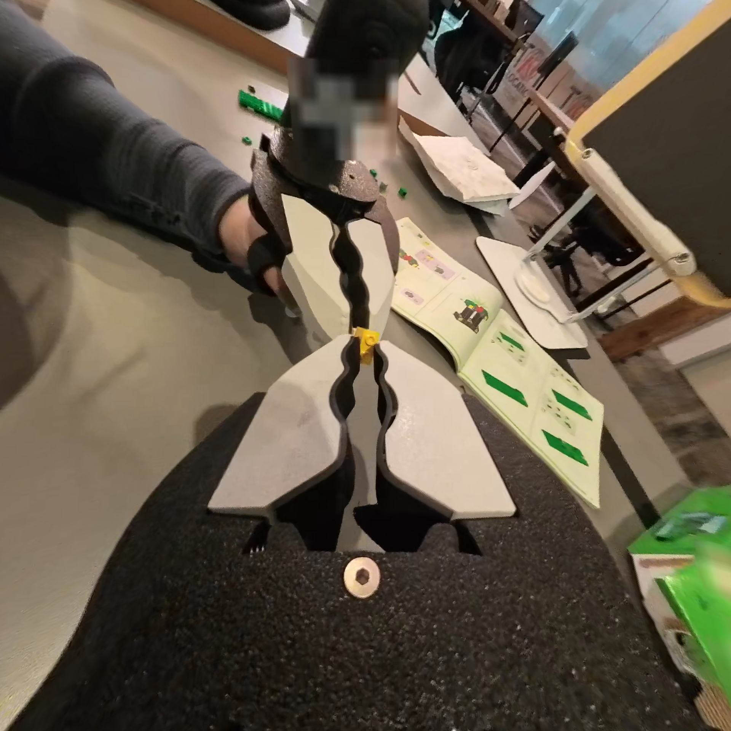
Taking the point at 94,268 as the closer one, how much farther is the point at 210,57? 20.8 cm
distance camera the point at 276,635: 4.3 cm
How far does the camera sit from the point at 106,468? 16.0 cm
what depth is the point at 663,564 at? 27.8 cm
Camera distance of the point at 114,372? 18.3 cm
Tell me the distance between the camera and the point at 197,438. 18.6 cm
